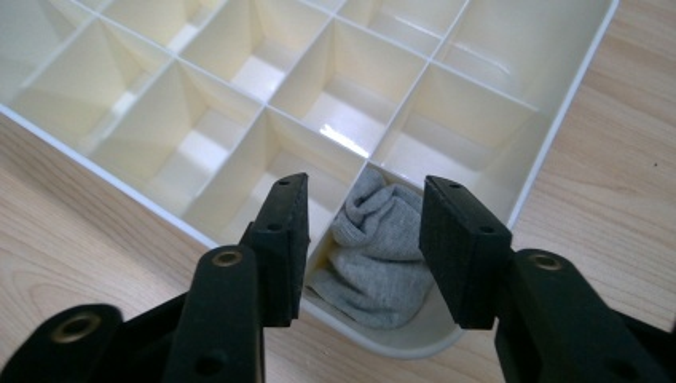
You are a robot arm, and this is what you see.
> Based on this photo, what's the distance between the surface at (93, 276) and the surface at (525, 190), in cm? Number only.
22
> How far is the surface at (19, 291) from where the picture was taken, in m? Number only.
0.19
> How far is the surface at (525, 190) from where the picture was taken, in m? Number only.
0.12
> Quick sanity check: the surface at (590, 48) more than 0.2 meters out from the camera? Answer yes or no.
No.
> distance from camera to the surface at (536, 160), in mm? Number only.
124
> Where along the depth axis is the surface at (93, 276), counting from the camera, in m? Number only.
0.19
